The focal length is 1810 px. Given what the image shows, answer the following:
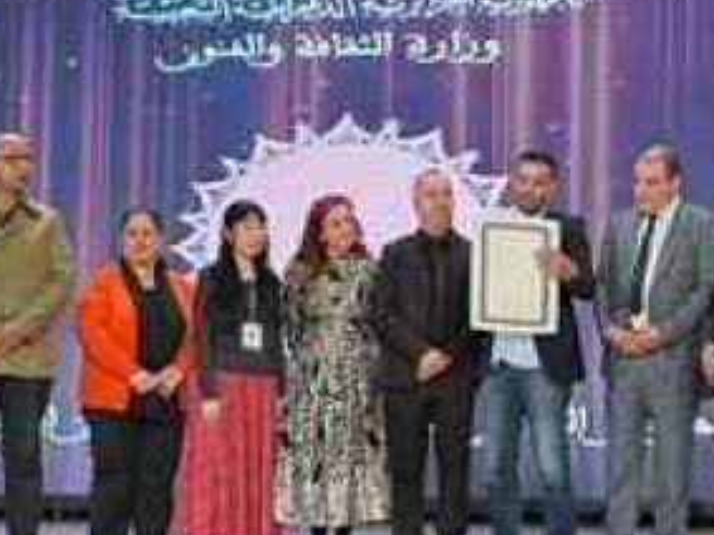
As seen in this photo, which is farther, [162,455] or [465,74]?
[465,74]

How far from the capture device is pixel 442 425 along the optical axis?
5.10 m

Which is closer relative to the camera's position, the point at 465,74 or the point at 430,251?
the point at 430,251

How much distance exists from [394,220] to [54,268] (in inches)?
143

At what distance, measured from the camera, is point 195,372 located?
5.27 m

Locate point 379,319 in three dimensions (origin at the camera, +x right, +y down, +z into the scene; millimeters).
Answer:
(66, 147, 5157)

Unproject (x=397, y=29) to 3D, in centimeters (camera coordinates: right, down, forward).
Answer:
(20, -113, 870)

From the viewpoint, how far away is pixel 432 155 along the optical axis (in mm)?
8666

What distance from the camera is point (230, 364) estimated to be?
5257 mm

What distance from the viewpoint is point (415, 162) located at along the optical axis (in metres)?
8.66

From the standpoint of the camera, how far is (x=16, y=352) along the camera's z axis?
5.00m

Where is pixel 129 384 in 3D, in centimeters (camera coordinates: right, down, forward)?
(-63, 33, 516)

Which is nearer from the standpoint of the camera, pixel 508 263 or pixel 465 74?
pixel 508 263

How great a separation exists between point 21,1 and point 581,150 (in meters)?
2.82

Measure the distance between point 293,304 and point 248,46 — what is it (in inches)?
146

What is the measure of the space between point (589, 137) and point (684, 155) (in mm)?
459

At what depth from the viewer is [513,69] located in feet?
28.2

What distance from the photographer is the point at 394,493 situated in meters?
5.16

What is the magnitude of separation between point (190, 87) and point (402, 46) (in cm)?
105

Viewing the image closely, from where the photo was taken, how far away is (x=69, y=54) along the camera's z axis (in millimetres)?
9021

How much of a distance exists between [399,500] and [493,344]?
517 millimetres
